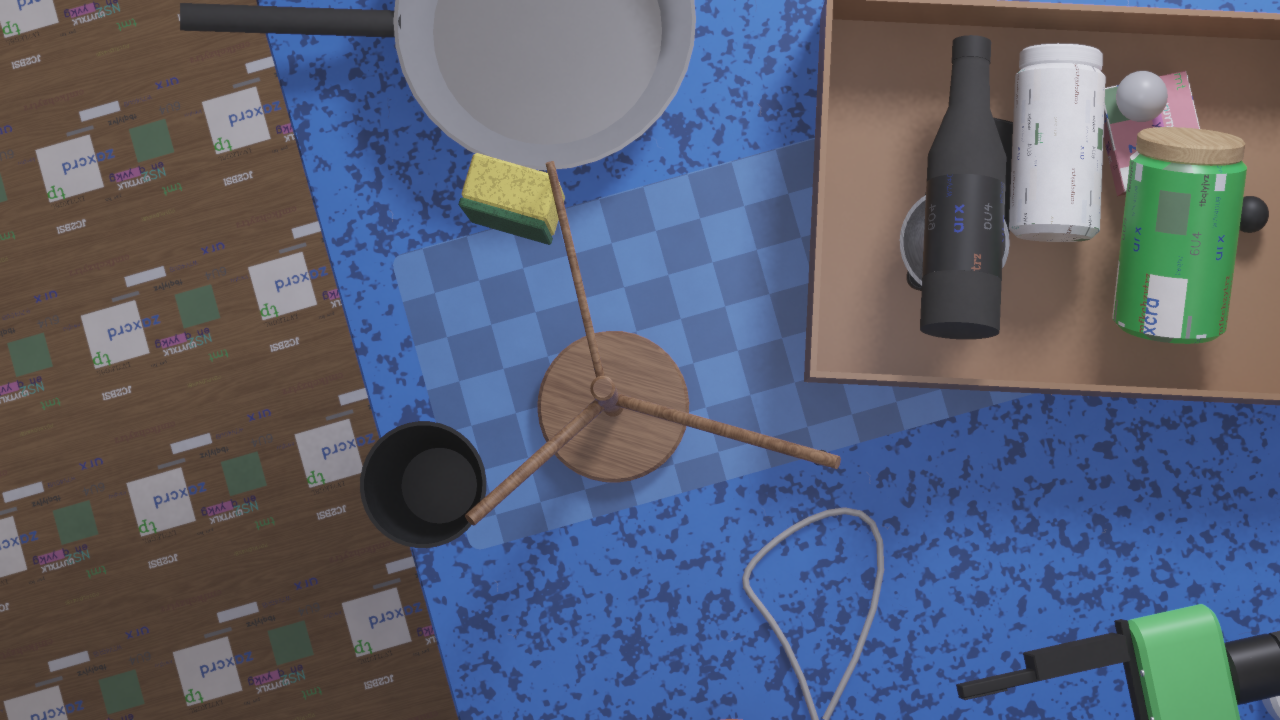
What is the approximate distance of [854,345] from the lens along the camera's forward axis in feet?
5.725

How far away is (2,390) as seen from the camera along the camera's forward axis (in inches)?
103.81

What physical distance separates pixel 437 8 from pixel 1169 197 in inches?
23.64

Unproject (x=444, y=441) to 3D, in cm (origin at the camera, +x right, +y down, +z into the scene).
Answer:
(-14.4, 6.0, 160.3)

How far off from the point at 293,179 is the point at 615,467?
1.049 metres

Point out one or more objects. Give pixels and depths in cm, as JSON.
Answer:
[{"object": "jar", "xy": [1057, 143], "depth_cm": 168.0}]

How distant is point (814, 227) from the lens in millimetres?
1706

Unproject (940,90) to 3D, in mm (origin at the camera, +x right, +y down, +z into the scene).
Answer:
(243, -218, 1757)

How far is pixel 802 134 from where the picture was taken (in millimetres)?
1759

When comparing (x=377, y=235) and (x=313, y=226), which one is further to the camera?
(x=313, y=226)

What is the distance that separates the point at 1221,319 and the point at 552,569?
558 millimetres

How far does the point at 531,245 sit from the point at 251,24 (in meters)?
0.281

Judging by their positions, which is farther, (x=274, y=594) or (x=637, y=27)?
(x=274, y=594)

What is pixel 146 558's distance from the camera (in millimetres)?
2622

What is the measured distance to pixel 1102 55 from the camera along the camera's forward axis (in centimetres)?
170.9

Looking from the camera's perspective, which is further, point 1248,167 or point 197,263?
point 197,263

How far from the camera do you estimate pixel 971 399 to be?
1.744m

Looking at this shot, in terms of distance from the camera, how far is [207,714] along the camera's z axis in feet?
8.561
